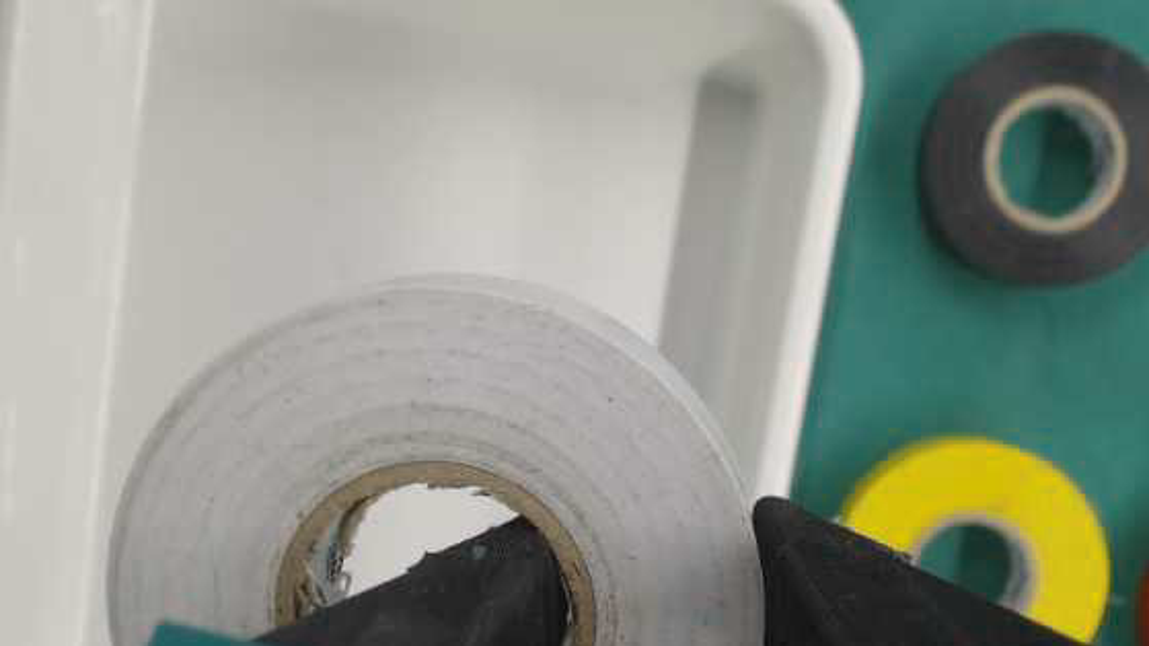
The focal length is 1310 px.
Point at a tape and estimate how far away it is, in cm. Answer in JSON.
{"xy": [952, 482], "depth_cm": 36.3}
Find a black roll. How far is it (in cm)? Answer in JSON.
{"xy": [1084, 77], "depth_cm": 34.3}
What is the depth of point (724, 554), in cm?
14.5
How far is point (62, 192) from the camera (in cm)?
35.3
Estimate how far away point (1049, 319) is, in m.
0.372
